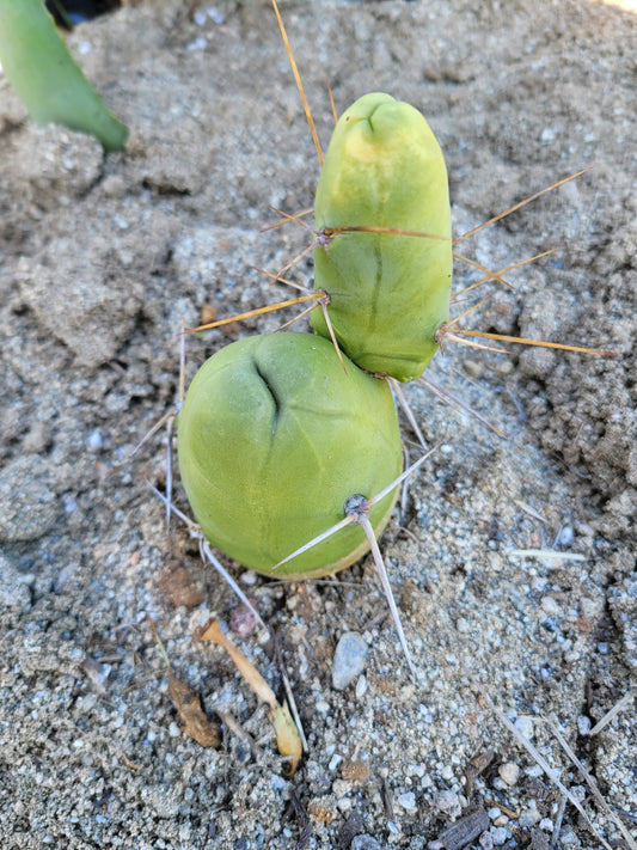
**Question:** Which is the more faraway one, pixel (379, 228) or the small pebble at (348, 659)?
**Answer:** the small pebble at (348, 659)

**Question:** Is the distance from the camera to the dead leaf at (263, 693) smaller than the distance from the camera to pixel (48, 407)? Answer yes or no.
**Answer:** yes

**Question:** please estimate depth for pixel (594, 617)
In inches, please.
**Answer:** 10 inches

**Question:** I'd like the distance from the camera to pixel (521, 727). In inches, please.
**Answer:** 9 inches

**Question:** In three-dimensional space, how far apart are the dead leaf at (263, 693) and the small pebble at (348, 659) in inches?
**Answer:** 1 inch

